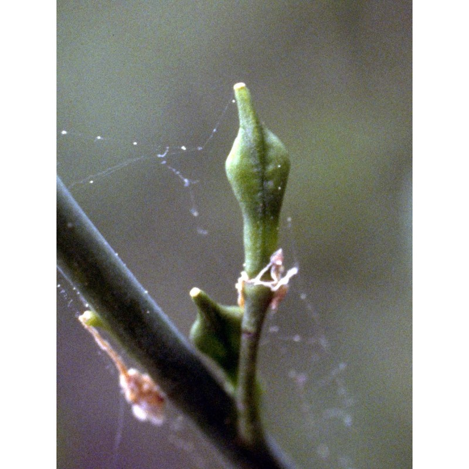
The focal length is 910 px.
I'm curious how wide the green seed pod at pixel (257, 182) is. (in m) Reply in plain English.
To fit around the green seed pod at pixel (257, 182), the fingers should spread 0.003 m.

The length of the green seed pod at pixel (257, 182) is what? (in m) Reply in plain English.
Lengthwise, the green seed pod at pixel (257, 182) comes in at around 0.012 m.

I'm curious how long the green stem at pixel (250, 363) is. (in m) Reply in plain English.
From one end to the other, the green stem at pixel (250, 363) is roughly 0.010 m.

